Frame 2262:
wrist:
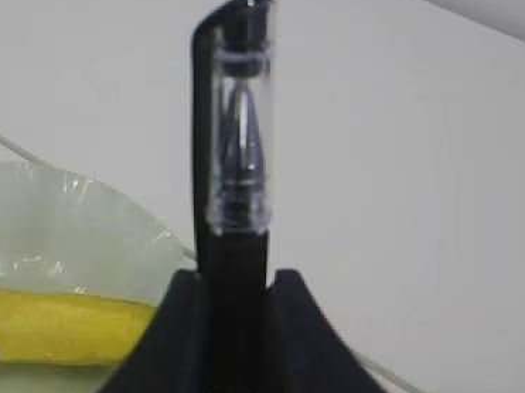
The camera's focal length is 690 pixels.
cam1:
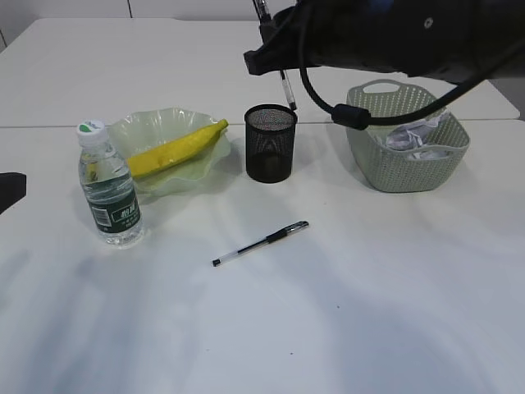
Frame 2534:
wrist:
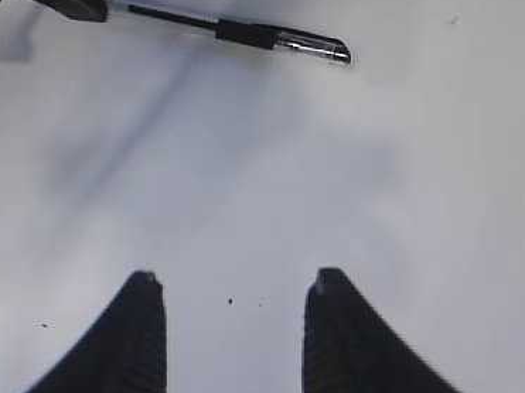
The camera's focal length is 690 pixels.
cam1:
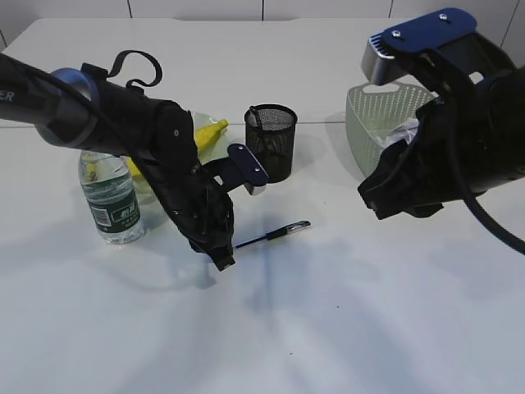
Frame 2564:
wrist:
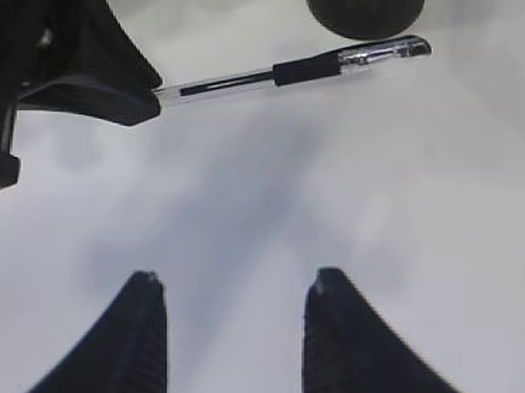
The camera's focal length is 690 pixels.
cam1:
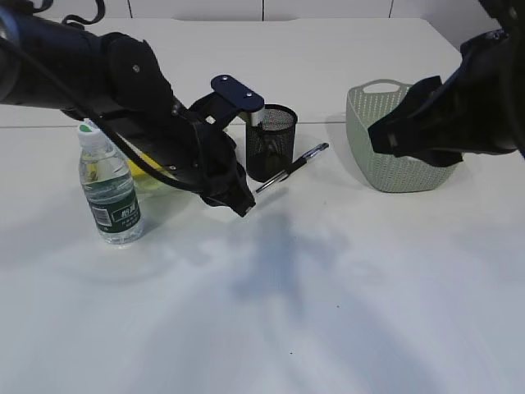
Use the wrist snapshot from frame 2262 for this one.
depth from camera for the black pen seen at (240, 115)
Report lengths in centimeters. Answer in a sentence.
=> The z-distance from the camera to the black pen seen at (240, 115) is 10.4 cm.
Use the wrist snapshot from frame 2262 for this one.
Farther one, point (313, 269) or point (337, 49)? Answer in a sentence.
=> Given point (313, 269) and point (337, 49), the farther one from the lens is point (337, 49).
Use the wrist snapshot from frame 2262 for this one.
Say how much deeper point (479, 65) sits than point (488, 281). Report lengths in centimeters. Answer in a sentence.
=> The distance from the camera to point (479, 65) exceeds that to point (488, 281) by 26.5 cm.
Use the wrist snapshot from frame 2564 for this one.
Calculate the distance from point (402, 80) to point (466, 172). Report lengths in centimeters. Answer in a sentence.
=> The segment joining point (402, 80) and point (466, 172) has a length of 7.2 cm.
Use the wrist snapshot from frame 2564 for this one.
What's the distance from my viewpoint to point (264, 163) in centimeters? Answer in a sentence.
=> Measured from the camera, point (264, 163) is 41.6 cm away.
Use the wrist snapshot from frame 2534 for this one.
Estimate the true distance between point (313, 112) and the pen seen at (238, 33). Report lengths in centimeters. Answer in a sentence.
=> Between point (313, 112) and the pen seen at (238, 33), the distance is 5.5 cm.
